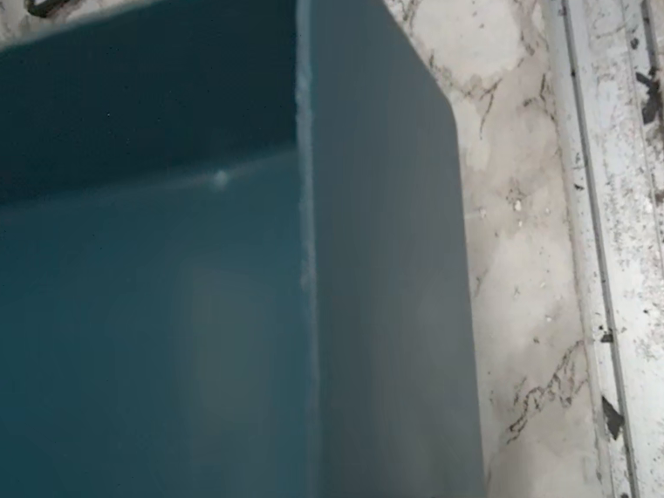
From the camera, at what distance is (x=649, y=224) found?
0.187m

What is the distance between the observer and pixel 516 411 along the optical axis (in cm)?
19.2

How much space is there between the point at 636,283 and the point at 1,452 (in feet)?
0.733

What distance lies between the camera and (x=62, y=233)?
22.9cm

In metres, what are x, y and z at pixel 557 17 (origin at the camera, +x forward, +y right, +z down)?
(0.207, 0.083, -0.079)

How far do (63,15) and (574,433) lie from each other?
32.1 cm

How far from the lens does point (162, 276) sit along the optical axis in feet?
0.677

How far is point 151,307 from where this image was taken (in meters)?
0.206

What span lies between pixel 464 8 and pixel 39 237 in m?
0.169

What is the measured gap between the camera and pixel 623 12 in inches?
7.75

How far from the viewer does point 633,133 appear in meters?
0.192

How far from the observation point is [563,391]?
18.5 cm

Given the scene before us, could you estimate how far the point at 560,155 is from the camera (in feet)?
0.650

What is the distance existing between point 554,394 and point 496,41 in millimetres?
124

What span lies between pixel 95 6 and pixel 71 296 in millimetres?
177

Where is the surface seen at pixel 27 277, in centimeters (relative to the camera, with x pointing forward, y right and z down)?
(23.3, -9.9, 1.1)

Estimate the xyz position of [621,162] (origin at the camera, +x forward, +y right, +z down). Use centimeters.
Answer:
(19.2, 10.2, -2.9)
